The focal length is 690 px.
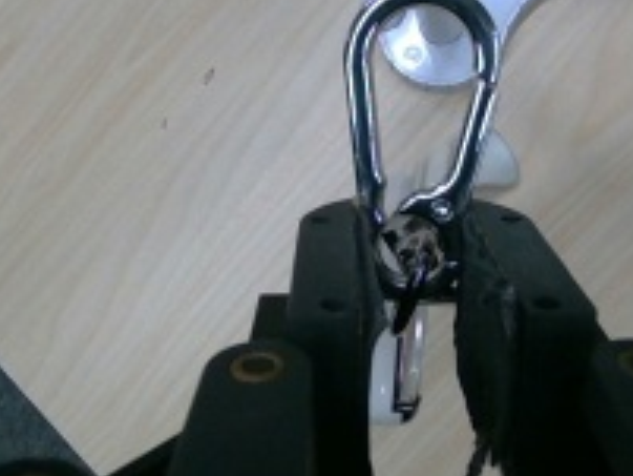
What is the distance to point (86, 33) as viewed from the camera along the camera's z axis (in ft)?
1.162

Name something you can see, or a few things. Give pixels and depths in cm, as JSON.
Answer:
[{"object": "silver carabiner", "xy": [420, 96], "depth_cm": 31.8}]

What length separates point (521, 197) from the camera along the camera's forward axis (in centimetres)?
31.0

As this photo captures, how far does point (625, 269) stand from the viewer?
0.301 metres

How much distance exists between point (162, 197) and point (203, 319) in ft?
0.213

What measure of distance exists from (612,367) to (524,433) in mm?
13

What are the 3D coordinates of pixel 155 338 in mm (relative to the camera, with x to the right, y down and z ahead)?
(-80, 51, 353)

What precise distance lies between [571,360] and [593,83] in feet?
0.852

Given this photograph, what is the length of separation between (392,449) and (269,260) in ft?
0.355

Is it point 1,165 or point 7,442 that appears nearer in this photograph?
point 1,165

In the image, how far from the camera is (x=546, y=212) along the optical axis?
30.8 centimetres

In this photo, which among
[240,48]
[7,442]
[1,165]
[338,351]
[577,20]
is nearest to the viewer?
[338,351]

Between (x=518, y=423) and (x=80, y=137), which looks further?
(x=80, y=137)

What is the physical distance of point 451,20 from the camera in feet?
0.935

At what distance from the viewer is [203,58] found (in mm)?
341

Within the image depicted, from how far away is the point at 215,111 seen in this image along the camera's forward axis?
34.1cm

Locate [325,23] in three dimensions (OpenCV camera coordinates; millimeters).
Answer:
(5, -104, 327)

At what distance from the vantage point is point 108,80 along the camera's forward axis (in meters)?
0.353
